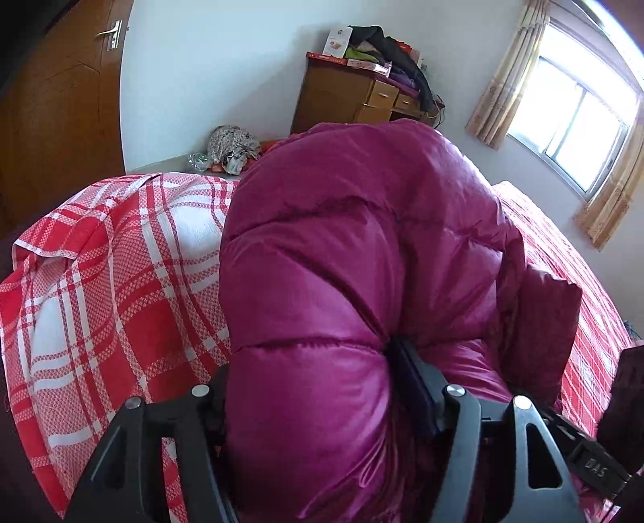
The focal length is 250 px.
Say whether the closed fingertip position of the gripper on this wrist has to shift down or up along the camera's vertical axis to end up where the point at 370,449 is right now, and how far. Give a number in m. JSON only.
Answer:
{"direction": "down", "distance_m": 0.021}

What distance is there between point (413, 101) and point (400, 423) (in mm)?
2103

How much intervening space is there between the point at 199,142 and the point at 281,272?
176.4 cm

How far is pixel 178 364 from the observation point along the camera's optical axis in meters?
0.118

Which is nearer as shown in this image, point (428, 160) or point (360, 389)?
point (360, 389)

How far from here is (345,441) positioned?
61 mm

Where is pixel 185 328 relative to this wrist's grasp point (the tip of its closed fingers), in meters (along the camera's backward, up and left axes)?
(-0.002, 0.003, 0.083)

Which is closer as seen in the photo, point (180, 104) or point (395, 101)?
point (180, 104)

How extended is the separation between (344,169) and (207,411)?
4.19 inches

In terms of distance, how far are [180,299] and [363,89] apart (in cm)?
159.0

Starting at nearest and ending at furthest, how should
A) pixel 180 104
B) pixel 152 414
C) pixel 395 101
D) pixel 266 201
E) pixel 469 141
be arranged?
pixel 152 414, pixel 266 201, pixel 180 104, pixel 395 101, pixel 469 141

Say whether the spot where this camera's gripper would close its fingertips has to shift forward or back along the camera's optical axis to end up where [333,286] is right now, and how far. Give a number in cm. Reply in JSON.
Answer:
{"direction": "back", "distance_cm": 4.6}

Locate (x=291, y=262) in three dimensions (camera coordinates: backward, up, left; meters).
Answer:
(-0.083, 0.005, 0.011)

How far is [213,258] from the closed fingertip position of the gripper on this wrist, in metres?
0.102

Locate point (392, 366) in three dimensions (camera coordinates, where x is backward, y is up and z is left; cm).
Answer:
(-9.4, -3.6, -2.8)

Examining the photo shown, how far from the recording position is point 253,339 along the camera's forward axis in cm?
7.5

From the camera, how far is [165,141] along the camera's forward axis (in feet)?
3.842

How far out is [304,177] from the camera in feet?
0.315

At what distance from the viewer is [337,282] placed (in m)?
0.085

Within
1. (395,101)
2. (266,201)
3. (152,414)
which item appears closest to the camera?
(152,414)

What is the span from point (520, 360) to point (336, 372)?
13.7cm

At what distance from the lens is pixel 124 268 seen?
13.6 cm

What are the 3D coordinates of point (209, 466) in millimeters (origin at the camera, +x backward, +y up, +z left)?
(-44, -48, 29)

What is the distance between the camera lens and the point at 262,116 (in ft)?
4.940

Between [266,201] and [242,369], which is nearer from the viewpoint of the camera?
[242,369]

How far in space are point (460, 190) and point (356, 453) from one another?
122 mm

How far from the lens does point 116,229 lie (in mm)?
151
